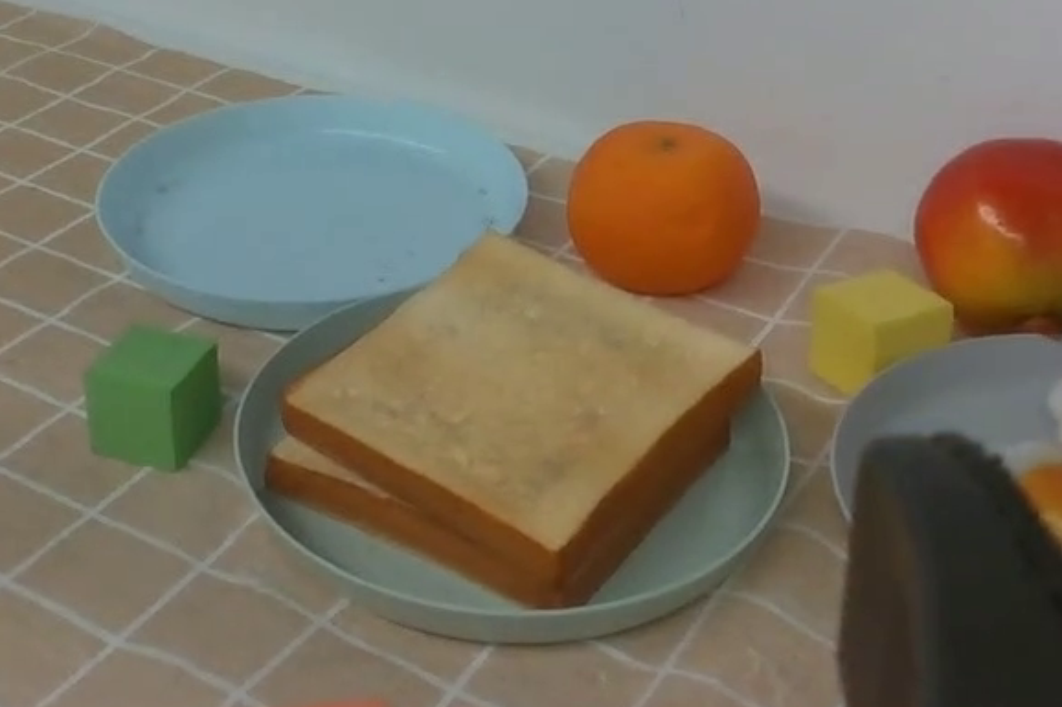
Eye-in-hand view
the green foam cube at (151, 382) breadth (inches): 2.0
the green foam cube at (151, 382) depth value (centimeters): 57.5
